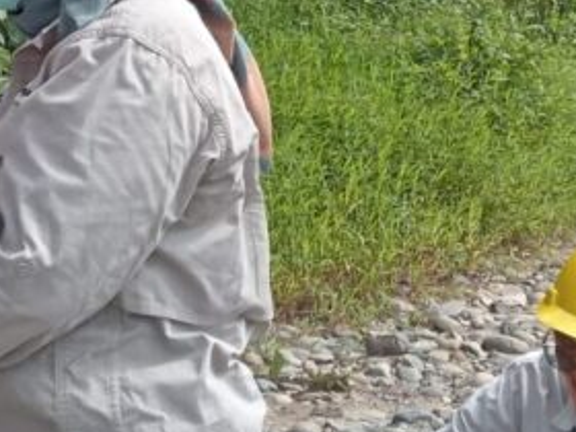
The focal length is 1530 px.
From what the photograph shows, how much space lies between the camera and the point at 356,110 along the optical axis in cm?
651

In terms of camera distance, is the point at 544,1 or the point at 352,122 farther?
the point at 544,1

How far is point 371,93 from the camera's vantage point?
683 cm

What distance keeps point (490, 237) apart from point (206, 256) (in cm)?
497

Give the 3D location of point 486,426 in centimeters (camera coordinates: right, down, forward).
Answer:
(33, 36, 259)

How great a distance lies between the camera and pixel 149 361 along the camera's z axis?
5.41 ft

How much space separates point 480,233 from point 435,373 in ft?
5.41

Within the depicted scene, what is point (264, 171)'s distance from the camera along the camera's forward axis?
6.27ft

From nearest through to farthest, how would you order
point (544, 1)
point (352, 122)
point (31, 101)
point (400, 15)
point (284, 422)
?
1. point (31, 101)
2. point (284, 422)
3. point (352, 122)
4. point (400, 15)
5. point (544, 1)

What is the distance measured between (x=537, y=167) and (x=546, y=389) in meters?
4.82

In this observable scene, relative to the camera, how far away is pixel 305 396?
4.74m

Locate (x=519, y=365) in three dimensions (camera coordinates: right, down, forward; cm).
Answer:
(39, 25, 261)

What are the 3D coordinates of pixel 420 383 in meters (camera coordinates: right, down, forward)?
(0.42, 0.53, 4.91)

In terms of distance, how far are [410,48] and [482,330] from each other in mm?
2474

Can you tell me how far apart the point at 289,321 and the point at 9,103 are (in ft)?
12.1

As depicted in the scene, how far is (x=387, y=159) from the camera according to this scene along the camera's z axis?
6382mm

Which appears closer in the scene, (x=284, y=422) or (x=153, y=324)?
(x=153, y=324)

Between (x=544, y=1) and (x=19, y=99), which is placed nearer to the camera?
(x=19, y=99)

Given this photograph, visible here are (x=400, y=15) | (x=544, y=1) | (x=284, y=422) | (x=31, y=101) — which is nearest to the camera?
(x=31, y=101)

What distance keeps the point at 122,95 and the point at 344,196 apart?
14.4 ft

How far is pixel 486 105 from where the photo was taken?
7584 mm

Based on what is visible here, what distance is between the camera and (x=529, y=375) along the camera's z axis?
8.42 feet

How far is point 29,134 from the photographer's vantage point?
1.56 metres
